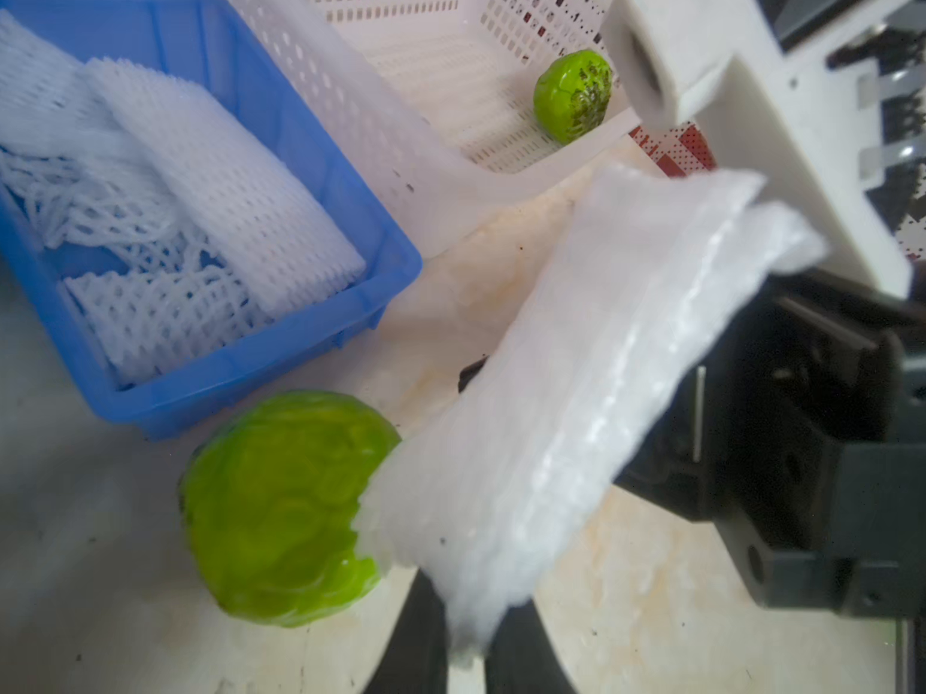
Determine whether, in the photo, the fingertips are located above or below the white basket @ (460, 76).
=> The fingertips appear below the white basket @ (460, 76) in the photo.
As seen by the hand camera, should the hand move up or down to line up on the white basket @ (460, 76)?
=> Per the wrist feed, pointing the jaws at the white basket needs a move up.
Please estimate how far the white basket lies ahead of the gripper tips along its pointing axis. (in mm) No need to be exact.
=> In the pointing direction, the distance still to close between the jaws and the white basket is 395 mm.
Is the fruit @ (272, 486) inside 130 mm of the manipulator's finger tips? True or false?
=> True.
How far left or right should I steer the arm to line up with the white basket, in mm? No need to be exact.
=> Relative to the jaws, the side-to-side position of the white basket is 4 mm left.
